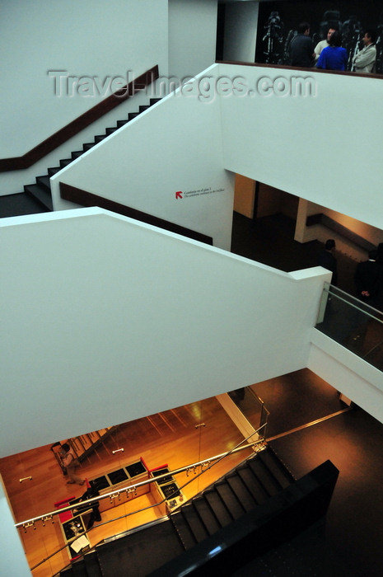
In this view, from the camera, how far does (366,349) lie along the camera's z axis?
5.70m

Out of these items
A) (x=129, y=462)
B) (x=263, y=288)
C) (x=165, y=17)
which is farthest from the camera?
(x=129, y=462)

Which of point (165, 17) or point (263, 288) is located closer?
point (263, 288)

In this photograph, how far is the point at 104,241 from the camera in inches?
165

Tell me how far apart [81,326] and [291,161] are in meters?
4.18

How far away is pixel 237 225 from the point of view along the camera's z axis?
38.7 ft

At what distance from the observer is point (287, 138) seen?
21.9ft

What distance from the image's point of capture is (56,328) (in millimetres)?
4406

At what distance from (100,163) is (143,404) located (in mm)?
3672

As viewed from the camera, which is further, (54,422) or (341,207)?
(341,207)

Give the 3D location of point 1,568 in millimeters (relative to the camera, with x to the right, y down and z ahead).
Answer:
(-1460, 2146, 3373)

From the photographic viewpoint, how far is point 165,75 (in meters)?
8.64

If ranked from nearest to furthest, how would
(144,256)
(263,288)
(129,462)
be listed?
(144,256)
(263,288)
(129,462)

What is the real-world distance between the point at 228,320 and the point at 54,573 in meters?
5.42

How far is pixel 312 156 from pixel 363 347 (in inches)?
110

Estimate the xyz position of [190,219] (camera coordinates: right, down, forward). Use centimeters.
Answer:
(-2, -130, 831)

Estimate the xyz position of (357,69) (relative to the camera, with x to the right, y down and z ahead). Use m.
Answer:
(2.42, -3.20, 6.43)

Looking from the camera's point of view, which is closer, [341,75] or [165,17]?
[341,75]

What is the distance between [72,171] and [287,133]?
3.27m

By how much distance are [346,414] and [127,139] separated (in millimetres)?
7245

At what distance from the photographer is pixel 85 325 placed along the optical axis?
4.53 meters

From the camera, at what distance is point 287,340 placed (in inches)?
246

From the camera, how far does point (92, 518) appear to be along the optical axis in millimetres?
8352
